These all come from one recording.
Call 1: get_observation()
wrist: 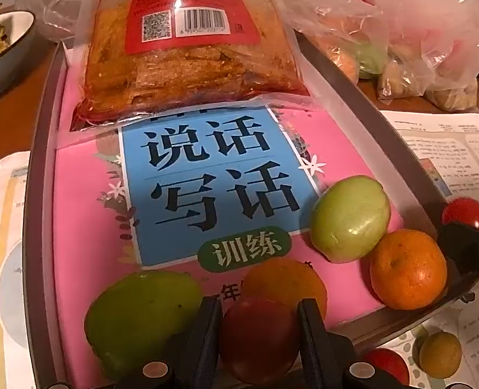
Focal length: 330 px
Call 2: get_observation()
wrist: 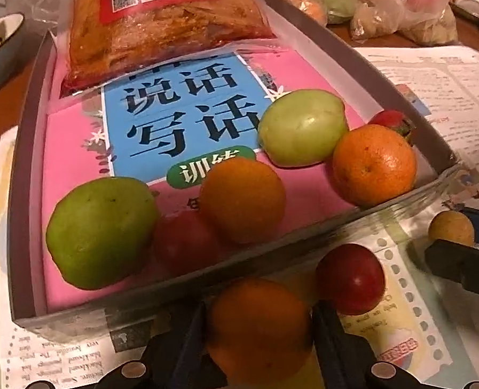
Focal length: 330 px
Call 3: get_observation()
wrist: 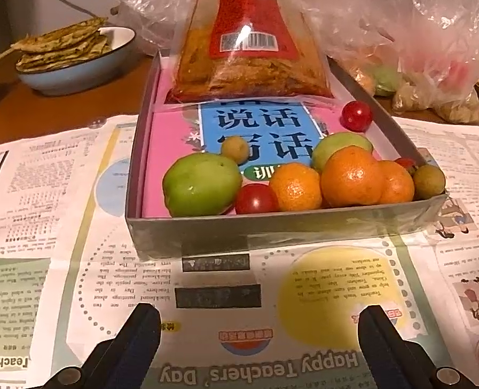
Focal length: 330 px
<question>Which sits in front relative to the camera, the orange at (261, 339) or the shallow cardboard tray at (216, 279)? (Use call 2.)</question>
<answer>the orange</answer>
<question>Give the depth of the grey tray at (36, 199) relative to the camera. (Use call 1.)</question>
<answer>154 mm, roughly.</answer>
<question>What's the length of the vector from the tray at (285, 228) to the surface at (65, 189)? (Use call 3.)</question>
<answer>The distance is about 188 mm.</answer>
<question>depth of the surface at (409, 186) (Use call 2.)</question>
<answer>Somewhere near 141 mm.</answer>
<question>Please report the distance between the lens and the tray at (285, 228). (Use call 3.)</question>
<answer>Around 200 mm.</answer>
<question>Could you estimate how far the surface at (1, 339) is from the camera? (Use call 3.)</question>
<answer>155 mm or so.</answer>
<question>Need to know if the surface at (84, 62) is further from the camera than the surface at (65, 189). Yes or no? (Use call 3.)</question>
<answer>Yes</answer>
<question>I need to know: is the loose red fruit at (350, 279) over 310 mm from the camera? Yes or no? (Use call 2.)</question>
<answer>No</answer>
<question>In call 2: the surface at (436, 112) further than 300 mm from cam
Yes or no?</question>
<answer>No</answer>
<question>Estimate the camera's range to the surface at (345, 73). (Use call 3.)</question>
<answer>About 364 mm.</answer>
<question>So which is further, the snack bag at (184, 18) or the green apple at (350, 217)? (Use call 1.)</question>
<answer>I'd go with the snack bag.</answer>
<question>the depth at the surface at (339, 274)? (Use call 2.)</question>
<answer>The depth is 128 mm.</answer>
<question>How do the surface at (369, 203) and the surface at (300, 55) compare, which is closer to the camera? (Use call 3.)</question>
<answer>I'd say the surface at (369, 203).</answer>
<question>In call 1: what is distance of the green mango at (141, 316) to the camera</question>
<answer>Somewhere near 108 mm.</answer>
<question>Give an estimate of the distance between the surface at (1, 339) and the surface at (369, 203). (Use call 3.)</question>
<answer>I get 253 mm.</answer>
